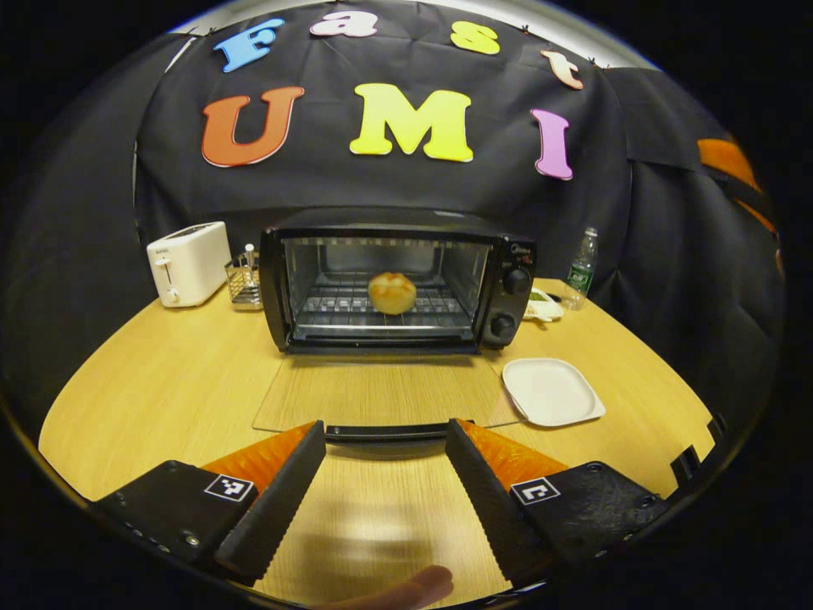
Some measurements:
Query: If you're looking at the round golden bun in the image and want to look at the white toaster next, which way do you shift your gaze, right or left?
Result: Left.
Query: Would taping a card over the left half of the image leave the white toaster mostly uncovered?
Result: No.
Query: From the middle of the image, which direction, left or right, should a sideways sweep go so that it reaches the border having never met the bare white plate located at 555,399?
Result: Left.
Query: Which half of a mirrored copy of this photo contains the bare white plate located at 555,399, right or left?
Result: Left.
